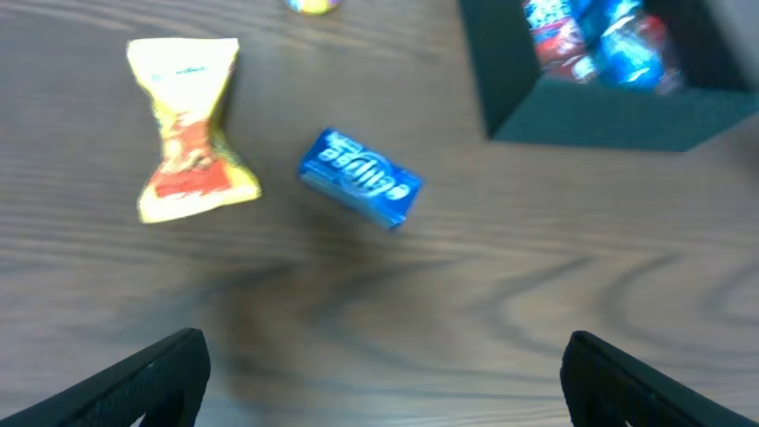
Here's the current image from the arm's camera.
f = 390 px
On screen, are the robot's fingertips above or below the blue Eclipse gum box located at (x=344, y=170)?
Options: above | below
below
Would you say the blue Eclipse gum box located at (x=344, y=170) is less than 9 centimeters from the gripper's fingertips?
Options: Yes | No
No
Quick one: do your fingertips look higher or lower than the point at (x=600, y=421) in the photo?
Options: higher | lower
higher
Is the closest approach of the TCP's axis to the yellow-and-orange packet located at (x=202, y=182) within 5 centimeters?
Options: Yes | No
No
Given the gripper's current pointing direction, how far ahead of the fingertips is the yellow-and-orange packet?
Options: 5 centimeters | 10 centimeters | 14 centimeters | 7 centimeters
14 centimeters
